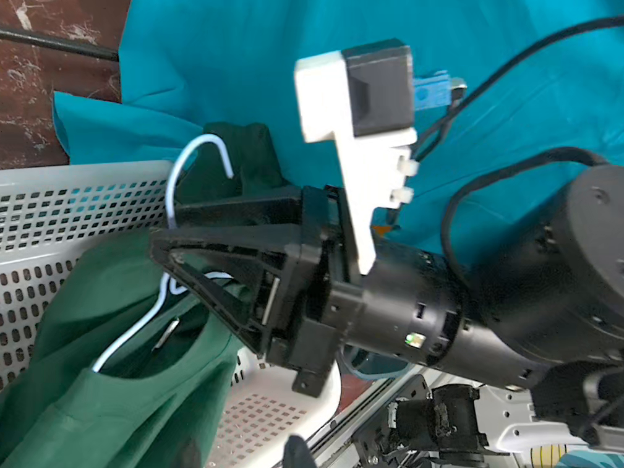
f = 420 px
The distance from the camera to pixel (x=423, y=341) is 8.5 inches.
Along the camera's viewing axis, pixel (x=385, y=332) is 8.4 inches out.
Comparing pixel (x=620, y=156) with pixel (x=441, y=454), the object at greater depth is pixel (x=441, y=454).
